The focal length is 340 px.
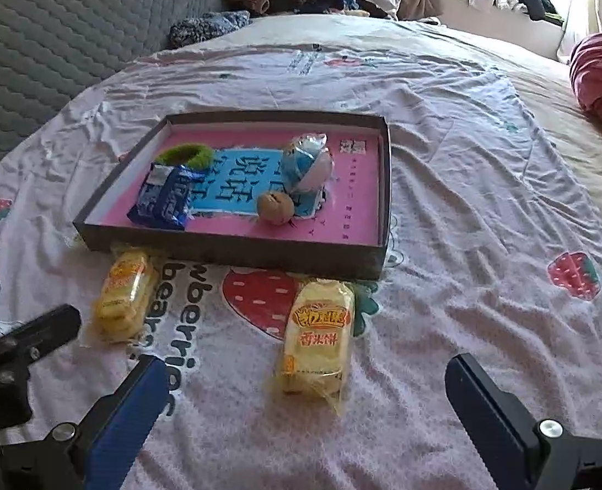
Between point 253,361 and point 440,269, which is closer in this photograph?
point 253,361

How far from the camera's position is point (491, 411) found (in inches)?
2.94

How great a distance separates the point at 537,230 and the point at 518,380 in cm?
17.7

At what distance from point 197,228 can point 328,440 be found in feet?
0.729

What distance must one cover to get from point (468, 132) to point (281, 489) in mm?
471

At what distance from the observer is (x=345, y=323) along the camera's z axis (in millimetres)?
202

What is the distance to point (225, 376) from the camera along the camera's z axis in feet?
0.661

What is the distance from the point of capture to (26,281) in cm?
26.6

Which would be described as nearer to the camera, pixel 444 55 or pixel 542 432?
pixel 542 432

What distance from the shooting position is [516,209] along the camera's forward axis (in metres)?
0.309

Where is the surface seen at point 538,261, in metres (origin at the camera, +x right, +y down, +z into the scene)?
(0.219, 0.013, 0.257)

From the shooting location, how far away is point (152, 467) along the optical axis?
0.153 metres

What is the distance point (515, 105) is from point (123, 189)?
65.0 cm

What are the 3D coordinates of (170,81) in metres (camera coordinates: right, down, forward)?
(-0.279, -0.350, 0.623)

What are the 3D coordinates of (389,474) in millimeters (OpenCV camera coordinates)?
(46, 121, 145)

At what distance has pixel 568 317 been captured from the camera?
21.0 centimetres

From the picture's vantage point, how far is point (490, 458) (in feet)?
0.226

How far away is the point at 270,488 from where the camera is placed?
0.146 m

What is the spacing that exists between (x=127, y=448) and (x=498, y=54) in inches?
52.76

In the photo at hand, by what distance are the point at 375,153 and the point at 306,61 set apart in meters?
0.410

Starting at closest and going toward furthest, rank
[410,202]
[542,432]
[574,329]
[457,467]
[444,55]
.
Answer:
[542,432] < [457,467] < [574,329] < [410,202] < [444,55]

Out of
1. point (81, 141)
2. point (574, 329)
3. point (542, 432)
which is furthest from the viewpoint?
point (81, 141)

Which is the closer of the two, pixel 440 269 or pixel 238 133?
pixel 440 269
